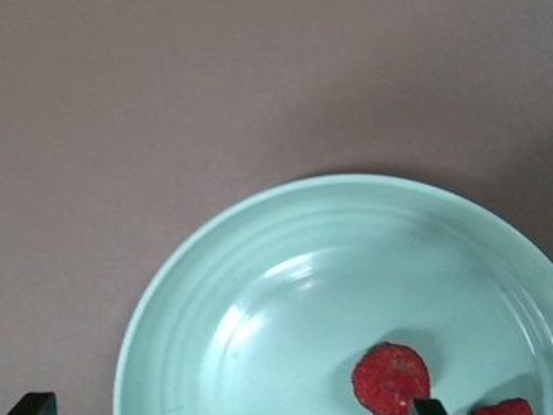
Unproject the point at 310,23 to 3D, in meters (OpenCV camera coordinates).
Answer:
(0.015, -0.080, 0.260)

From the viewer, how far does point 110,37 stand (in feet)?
0.888

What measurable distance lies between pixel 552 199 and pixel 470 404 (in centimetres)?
9.2

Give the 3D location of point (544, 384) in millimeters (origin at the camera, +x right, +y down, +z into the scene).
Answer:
(109, 72, 242)

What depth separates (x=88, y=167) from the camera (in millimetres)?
273

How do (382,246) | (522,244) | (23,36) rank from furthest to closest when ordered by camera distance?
1. (23,36)
2. (382,246)
3. (522,244)

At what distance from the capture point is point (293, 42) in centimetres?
26.1

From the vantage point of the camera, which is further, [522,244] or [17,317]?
[17,317]

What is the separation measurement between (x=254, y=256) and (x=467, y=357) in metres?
0.099

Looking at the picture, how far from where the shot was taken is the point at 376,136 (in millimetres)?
258

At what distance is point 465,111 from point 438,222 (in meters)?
0.051

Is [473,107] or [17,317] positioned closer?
[473,107]

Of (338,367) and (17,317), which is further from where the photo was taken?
(17,317)

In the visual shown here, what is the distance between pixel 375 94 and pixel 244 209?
0.250 ft

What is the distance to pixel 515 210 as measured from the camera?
0.252 metres

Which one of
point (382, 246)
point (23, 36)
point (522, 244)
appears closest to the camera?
point (522, 244)

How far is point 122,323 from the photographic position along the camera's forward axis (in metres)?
0.274

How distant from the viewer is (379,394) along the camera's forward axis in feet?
0.760

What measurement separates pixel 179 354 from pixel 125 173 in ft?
0.276

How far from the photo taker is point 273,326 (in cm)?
26.0

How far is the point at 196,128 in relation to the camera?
0.267 metres

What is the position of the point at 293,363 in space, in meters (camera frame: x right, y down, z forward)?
(0.007, 0.068, 0.260)

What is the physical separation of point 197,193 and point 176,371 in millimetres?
78
